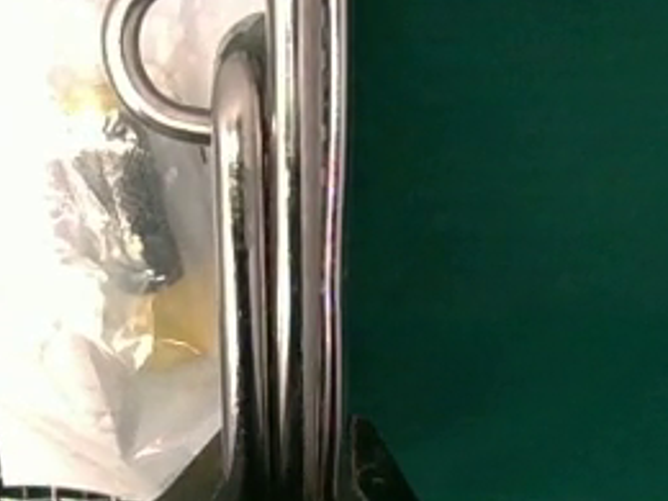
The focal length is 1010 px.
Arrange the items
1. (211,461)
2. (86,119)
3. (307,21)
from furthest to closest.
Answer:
1. (86,119)
2. (211,461)
3. (307,21)

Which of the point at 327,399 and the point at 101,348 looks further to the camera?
the point at 101,348

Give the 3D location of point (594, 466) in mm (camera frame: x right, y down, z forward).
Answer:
(47, 39, 178)

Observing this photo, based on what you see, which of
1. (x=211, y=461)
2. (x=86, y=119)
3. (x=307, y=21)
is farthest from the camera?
(x=86, y=119)

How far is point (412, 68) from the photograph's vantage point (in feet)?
0.510

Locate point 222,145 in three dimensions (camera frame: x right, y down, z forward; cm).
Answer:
(-1.0, -0.9, 9.0)

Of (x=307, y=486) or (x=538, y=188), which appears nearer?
(x=307, y=486)

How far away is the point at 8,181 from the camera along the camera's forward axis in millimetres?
150

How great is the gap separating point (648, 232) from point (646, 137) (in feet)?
0.052

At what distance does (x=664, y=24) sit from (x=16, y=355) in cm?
11.3

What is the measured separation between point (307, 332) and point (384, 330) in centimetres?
7.2

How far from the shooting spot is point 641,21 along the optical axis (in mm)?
157

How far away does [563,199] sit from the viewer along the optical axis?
164 mm

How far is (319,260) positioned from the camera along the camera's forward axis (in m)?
0.093

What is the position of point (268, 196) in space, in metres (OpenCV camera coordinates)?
(-0.006, -0.005, 0.091)

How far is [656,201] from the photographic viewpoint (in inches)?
6.51

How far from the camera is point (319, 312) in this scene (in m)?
0.095

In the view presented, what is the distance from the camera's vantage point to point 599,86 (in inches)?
6.27

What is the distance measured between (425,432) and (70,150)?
0.245ft

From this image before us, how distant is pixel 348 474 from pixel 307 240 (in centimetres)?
3.2

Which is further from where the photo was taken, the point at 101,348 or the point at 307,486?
the point at 101,348

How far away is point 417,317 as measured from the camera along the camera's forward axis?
0.545ft

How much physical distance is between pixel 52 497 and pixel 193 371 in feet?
0.133
